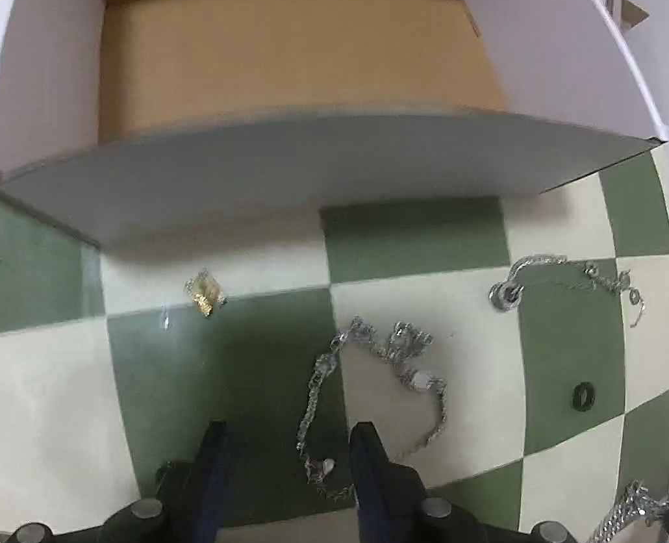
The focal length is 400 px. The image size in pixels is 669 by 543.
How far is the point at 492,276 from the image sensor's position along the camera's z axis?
0.15 meters

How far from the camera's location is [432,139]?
0.280 ft

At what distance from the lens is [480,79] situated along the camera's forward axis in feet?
0.53

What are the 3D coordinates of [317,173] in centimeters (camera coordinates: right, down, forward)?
(-0.4, -2.5, 9.8)

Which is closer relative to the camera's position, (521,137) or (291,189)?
(521,137)

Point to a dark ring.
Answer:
(583, 397)

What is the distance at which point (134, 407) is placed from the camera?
114 millimetres

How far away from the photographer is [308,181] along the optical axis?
103mm

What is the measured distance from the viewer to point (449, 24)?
162mm

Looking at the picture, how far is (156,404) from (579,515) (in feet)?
0.69

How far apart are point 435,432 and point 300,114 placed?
4.68 inches

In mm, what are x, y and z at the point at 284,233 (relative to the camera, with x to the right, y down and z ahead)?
(-16, -13, 132)

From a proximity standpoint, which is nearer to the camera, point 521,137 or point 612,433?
point 521,137

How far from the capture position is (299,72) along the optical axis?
141 mm

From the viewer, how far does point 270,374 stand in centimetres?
12.6

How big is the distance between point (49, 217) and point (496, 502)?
0.618 feet

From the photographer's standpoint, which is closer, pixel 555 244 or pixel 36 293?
pixel 36 293

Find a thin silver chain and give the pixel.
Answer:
(374, 367)

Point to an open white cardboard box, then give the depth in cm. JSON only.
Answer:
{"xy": [286, 179], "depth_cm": 9.8}

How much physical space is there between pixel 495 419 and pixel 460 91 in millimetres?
137
